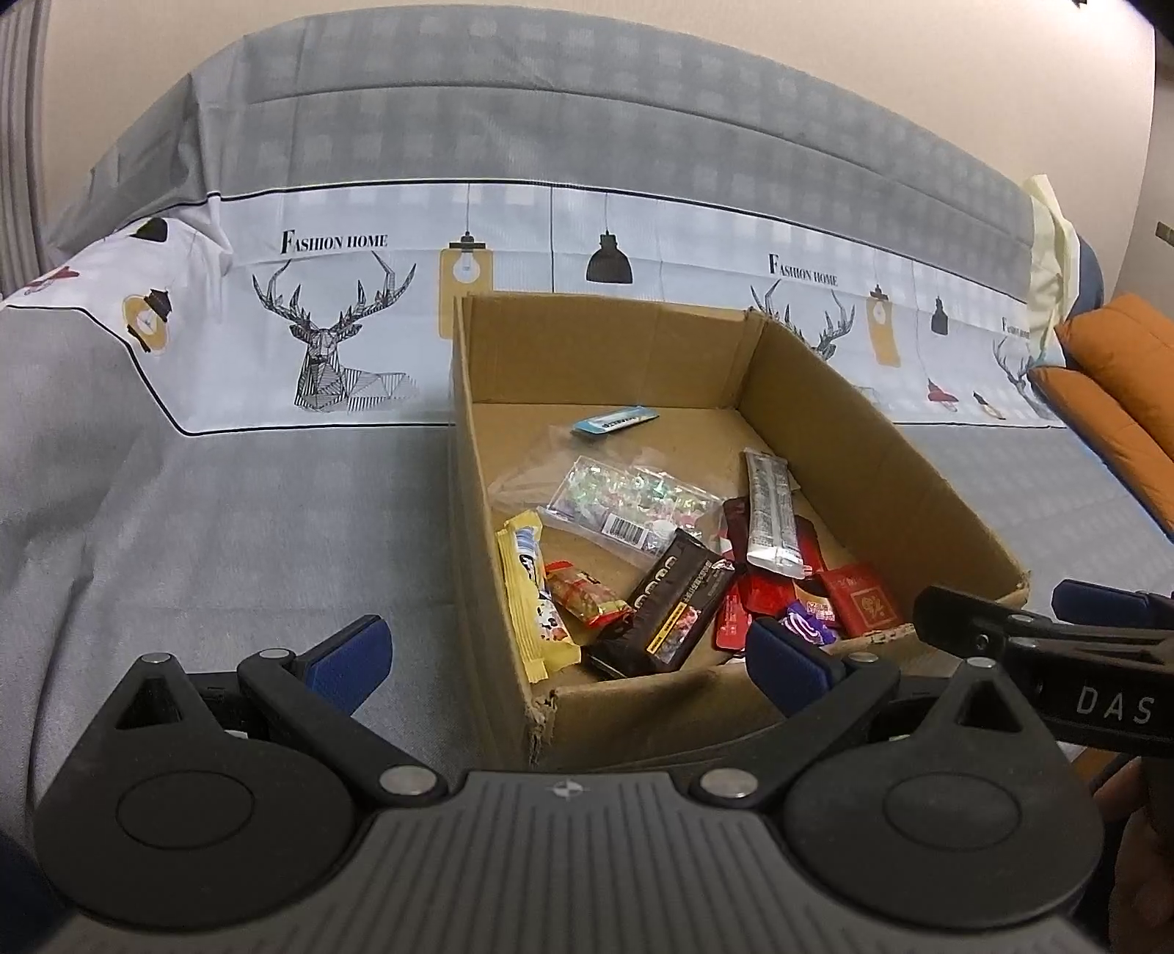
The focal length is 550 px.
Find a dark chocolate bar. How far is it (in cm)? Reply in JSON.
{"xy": [674, 601], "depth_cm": 29.7}
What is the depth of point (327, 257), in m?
0.53
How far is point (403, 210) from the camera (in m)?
0.55
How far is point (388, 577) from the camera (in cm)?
34.5
